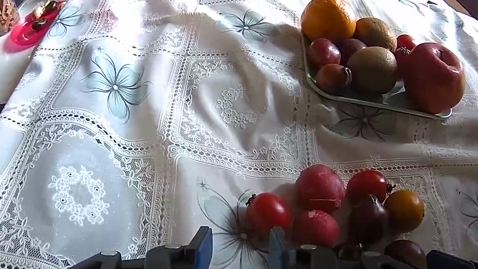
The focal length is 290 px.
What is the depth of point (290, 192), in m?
0.251
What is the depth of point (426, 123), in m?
0.286
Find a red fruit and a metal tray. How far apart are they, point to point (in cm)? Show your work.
Red fruit: pixel (319, 184), depth ≈ 22.5 cm
Metal tray: pixel (395, 101), depth ≈ 29.2 cm
Offset across the image ≈ 14.1 cm
Depth offset = 29.2 - 22.5 = 6.7 cm
Distance = √(offset across the image² + depth offset²) = √(14.1² + 6.7²) = 15.6 cm
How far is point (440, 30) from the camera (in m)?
0.464
